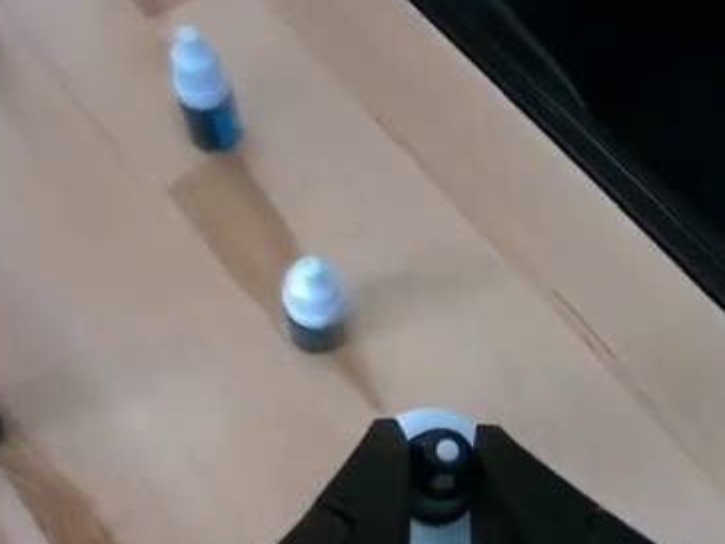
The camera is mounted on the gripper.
Prompt: How long does the blue bottle at x=202, y=89 measure from end to end? Use cm. Number only.
Response: 4.3

Prompt: Find the true width of the blue bottle at x=202, y=89. Use cm. Number only.
Response: 1.7

Prompt: what depth is the blue bottle at x=202, y=89 at
Use cm. Number only.
Response: 21.1

